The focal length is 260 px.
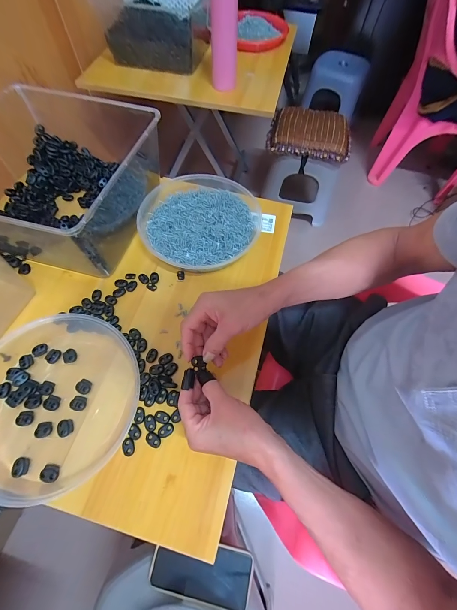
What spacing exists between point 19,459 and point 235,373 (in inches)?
13.02

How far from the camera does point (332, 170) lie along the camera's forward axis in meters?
1.028

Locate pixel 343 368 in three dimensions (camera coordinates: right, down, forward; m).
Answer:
(0.178, 0.099, 0.410)

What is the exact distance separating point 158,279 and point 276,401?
1.011 ft

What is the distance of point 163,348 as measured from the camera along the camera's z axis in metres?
0.417

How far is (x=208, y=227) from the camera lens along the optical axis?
1.676 feet

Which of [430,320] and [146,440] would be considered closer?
[430,320]

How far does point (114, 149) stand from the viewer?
1.011 meters

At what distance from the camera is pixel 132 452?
1.145 ft

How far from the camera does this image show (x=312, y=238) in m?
1.245

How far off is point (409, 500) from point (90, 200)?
67.9 centimetres

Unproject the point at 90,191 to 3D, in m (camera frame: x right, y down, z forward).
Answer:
(-0.292, -0.240, 0.556)

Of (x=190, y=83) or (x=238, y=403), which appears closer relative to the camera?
(x=238, y=403)

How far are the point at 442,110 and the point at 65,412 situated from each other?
5.173 feet

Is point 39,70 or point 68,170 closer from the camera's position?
point 68,170

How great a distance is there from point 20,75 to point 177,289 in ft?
2.586

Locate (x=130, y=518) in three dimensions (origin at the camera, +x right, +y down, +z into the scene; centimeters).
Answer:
(-11.7, 25.4, 31.4)

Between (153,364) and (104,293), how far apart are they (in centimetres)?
15.6

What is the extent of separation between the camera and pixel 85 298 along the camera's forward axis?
44.7 cm

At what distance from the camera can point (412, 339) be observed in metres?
0.291

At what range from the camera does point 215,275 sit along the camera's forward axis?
0.485 metres

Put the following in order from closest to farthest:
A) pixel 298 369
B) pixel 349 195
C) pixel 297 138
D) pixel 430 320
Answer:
pixel 430 320
pixel 298 369
pixel 297 138
pixel 349 195

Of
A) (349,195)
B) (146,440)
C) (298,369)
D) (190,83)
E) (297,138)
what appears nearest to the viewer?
(146,440)
